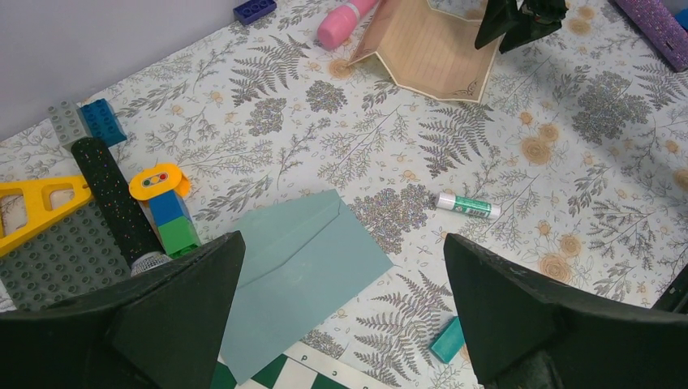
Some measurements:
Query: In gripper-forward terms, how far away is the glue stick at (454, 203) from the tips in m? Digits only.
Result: 0.202
